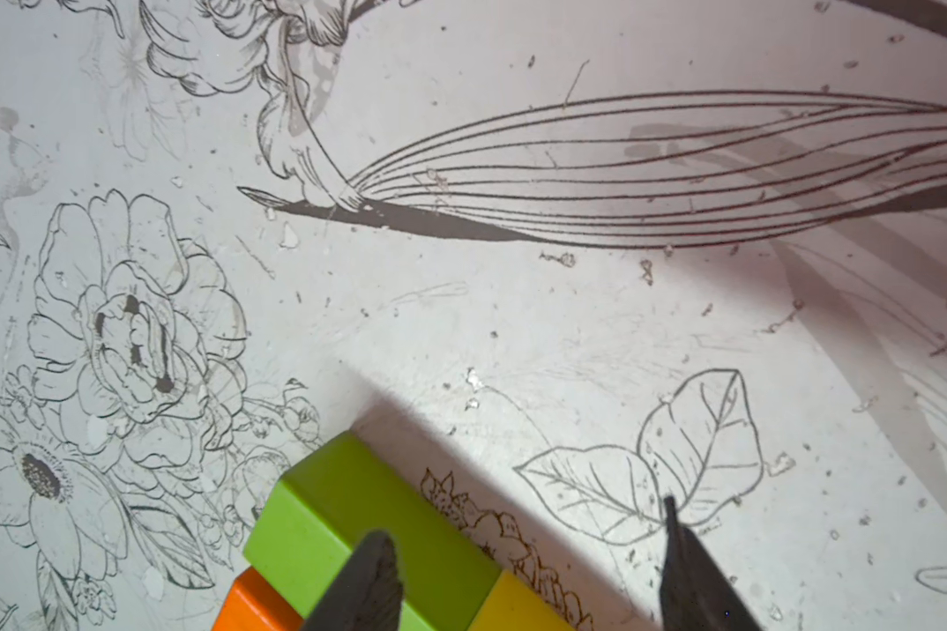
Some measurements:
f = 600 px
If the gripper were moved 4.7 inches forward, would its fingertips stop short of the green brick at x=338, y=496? no
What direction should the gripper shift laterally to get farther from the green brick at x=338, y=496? right
